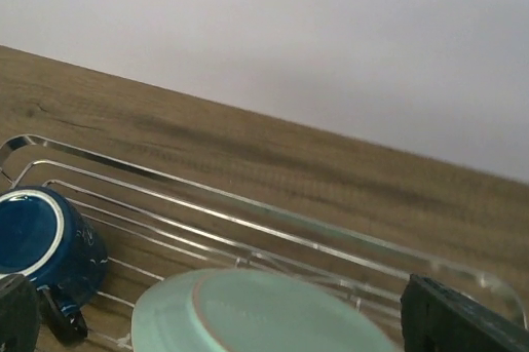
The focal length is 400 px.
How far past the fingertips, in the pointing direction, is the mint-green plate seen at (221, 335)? 81 mm
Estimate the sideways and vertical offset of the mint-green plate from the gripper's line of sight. right by 1 mm and down by 105 mm
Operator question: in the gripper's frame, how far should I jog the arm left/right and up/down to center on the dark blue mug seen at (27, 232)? left by 141 mm and down by 103 mm
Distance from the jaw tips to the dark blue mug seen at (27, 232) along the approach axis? 168 mm
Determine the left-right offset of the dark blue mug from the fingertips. left by 141 mm
